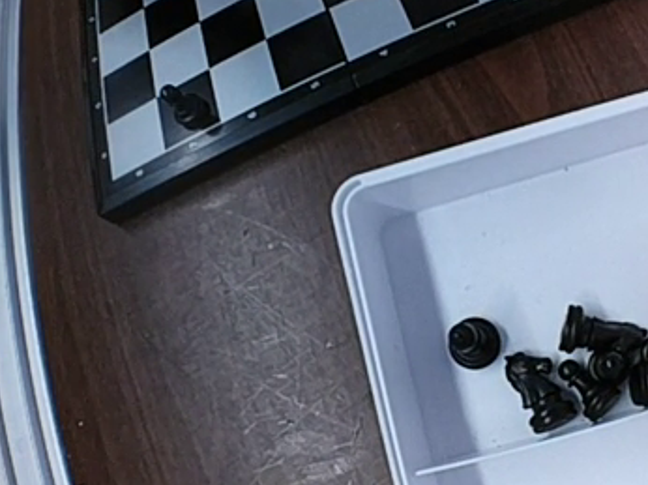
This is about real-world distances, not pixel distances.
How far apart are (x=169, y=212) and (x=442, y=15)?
15.7 cm

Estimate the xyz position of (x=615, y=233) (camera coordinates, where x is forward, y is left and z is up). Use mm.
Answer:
(223, -110, 3)

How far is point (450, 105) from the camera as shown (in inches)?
10.43

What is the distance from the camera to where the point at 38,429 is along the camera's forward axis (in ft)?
1.00

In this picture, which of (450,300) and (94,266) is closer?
(450,300)

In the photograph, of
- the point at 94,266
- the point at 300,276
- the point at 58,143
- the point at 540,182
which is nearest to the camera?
the point at 540,182

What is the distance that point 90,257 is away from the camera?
0.32 m

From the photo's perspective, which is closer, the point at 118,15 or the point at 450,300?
the point at 450,300

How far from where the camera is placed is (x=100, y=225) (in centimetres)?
32.0

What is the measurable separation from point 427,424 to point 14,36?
370mm

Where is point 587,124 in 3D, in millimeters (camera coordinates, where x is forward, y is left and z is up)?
(202, -89, 41)

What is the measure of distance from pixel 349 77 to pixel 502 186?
0.08 metres

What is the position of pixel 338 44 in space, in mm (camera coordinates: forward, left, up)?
(275, -5, 88)

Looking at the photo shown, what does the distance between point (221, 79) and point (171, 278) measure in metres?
0.10

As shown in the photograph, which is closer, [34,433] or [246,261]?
[246,261]

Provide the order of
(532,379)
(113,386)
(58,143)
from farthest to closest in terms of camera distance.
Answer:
(58,143)
(113,386)
(532,379)

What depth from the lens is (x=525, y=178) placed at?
0.24m

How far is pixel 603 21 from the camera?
24.8 cm

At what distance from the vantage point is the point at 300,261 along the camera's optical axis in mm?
273

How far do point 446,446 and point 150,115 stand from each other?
0.21m

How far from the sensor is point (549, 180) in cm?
23.8

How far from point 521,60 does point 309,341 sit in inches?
5.92

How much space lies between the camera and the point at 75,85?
35.6 cm
